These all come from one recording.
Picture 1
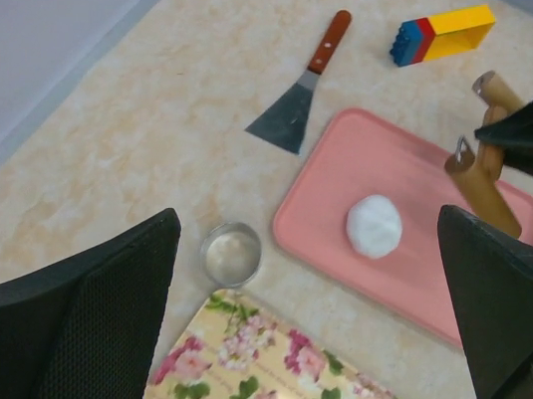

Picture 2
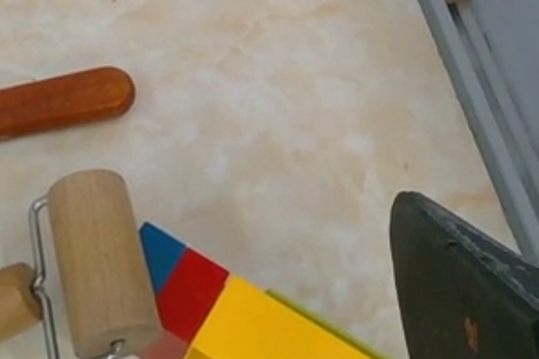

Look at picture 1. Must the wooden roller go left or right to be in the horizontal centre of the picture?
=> left
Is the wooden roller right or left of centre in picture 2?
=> left
